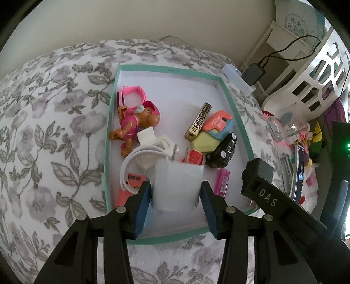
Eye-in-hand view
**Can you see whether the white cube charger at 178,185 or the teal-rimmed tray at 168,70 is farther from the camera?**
teal-rimmed tray

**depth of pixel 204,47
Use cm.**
39.7

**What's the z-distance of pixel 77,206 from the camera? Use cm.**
13.6

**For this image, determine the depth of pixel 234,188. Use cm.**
20.4

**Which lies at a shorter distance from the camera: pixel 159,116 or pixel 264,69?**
pixel 159,116

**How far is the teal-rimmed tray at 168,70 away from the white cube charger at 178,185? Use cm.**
24.0

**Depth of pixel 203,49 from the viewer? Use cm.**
40.6

